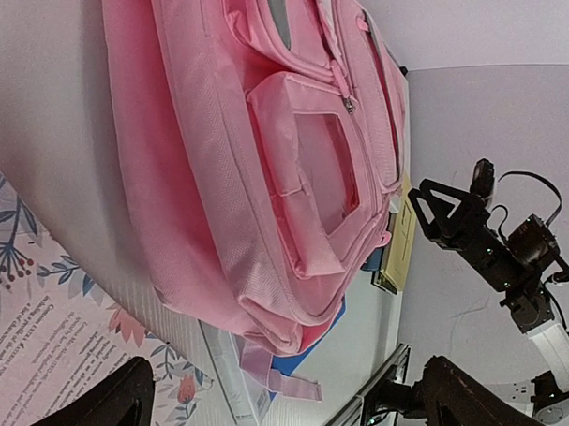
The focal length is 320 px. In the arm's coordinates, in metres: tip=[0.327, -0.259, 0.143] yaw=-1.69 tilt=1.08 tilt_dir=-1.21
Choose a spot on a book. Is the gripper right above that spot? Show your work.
Book: pixel (67, 335)
Spot straight below the gripper: (120, 308)
Gap right in the image ~ -0.032 m
Gap up in the image ~ -0.010 m
Image right, in the arm's axes = (cos(yaw), sin(yaw)) = (cos(-1.69), sin(-1.69)) = (-0.119, -0.993)
Image up, in the arm's axes = (-sin(yaw), cos(yaw)) = (0.993, -0.119)
Move = gap right * image right + gap up * image up = -0.032 * (-0.119, -0.993) + (-0.010) * (0.993, -0.119) = (-0.006, 0.033) m
Goal = tip + move = (0.327, -0.259) + (-0.006, 0.033) = (0.321, -0.226) m
Length of the move = sqrt((-0.006)**2 + 0.033**2) = 0.034 m
Lined up (within 0.02 m)? 0.034 >= 0.02, so no
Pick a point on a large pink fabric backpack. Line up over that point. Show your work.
Large pink fabric backpack: pixel (259, 104)
Spot straight below the gripper: (120, 308)
Gap right in the image ~ 0.045 m
Gap up in the image ~ 0.105 m
Image right, in the arm's axes = (cos(yaw), sin(yaw)) = (cos(-1.69), sin(-1.69)) = (-0.119, -0.993)
Image up, in the arm's axes = (-sin(yaw), cos(yaw)) = (0.993, -0.119)
Move = gap right * image right + gap up * image up = 0.045 * (-0.119, -0.993) + 0.105 * (0.993, -0.119) = (0.099, -0.057) m
Goal = tip + move = (0.327, -0.259) + (0.099, -0.057) = (0.426, -0.316) m
Length of the move = sqrt(0.099**2 + (-0.057)**2) = 0.114 m
Lined up before the move (within 0.02 m)? 0.114 >= 0.02, so no
